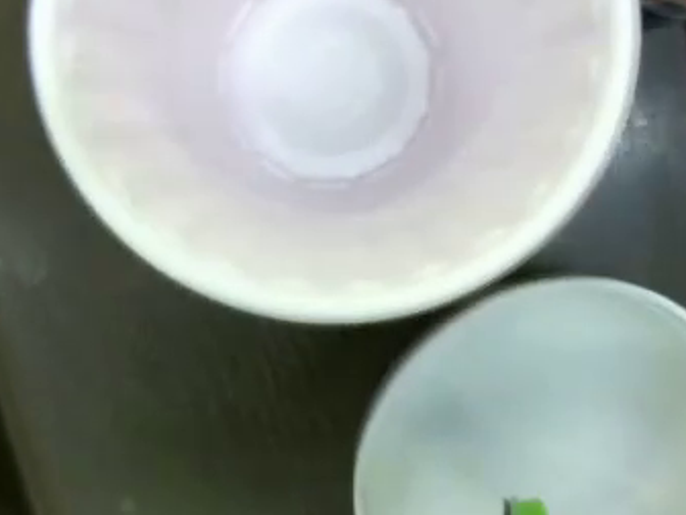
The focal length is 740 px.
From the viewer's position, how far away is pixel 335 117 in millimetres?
214

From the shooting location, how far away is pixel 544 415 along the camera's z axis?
0.656 ft

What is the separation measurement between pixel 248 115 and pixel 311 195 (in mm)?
32

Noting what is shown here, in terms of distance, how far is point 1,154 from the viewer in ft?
0.710

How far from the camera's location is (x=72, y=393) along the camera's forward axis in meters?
0.229

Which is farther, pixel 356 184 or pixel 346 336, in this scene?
pixel 346 336

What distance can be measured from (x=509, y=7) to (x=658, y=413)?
0.398 ft

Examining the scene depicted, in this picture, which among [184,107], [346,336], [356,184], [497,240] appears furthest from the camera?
[346,336]

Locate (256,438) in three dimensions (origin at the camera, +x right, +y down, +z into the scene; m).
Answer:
(-0.028, 0.058, 0.234)

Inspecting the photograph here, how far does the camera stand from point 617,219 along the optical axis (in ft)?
0.746

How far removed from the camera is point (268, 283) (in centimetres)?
11.8

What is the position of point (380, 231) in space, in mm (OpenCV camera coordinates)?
(7, -5, 140)

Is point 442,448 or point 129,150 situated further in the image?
point 442,448

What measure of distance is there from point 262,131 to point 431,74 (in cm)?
5.2

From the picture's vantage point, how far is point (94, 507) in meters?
0.235

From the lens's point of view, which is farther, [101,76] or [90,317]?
[90,317]

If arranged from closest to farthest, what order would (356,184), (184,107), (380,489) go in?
(184,107), (380,489), (356,184)

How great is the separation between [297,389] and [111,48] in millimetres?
136

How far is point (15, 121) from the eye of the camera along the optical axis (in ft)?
0.706

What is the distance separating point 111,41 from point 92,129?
0.064 feet

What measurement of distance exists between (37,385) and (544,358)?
0.159 metres

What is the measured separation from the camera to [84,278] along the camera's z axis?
0.223 m

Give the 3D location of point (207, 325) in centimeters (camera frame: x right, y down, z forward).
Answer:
(-4.2, 2.1, 22.7)
